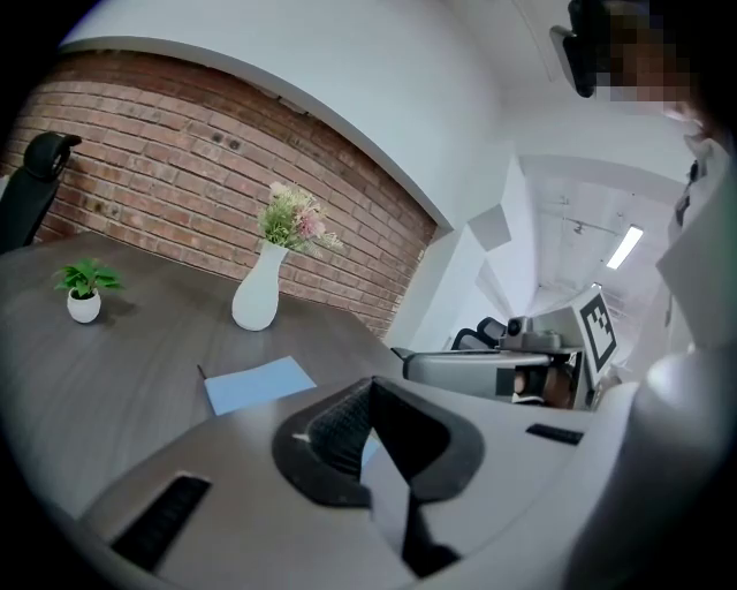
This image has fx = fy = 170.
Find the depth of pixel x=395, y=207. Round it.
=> 33 inches
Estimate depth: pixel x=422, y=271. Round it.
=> 41 inches
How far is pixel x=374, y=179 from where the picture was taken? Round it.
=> 28 inches
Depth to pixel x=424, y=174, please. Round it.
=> 27 inches
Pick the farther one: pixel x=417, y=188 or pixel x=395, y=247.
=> pixel x=395, y=247
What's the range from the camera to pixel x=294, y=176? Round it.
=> 21 inches
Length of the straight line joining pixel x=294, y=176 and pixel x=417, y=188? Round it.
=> 21 inches
